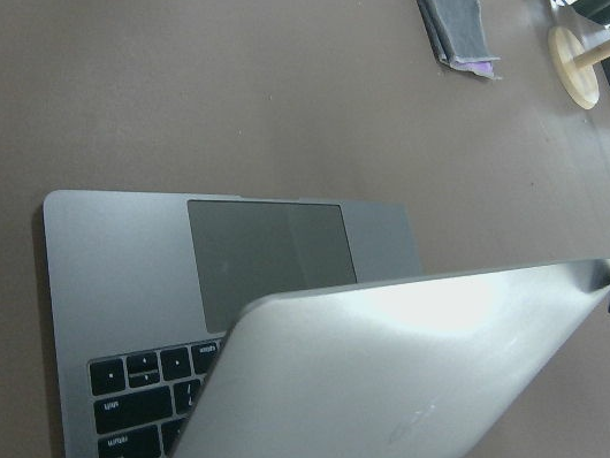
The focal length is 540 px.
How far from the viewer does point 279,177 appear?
1.339ft

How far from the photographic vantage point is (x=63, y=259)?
0.926ft

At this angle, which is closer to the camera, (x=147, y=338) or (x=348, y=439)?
(x=348, y=439)

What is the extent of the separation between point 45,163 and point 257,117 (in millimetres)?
163

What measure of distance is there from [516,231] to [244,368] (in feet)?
1.748

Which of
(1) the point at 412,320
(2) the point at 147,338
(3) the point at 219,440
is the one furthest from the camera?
(2) the point at 147,338

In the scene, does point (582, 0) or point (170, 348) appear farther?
point (582, 0)

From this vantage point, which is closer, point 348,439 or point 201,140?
point 348,439

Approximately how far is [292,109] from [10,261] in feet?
0.805

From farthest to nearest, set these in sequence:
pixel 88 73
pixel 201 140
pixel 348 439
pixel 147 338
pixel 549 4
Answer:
pixel 549 4 → pixel 201 140 → pixel 88 73 → pixel 147 338 → pixel 348 439

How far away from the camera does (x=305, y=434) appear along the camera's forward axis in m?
0.216

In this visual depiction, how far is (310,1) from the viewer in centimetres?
49.7

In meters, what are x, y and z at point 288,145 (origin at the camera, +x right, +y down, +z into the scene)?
(-0.013, -0.066, 0.424)

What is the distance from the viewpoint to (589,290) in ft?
1.045

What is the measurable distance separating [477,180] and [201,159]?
0.350 metres

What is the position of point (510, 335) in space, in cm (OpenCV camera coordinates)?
(11.1, 5.7, 28.8)

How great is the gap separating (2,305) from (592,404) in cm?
61.5

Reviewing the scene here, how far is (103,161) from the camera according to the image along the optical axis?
321 millimetres

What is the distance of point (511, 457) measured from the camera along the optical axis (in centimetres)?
48.9

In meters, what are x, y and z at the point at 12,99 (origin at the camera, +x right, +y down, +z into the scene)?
(-0.163, -0.072, 0.297)

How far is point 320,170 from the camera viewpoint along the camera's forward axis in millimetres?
439

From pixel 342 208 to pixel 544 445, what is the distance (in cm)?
32.7

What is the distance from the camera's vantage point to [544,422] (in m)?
0.541
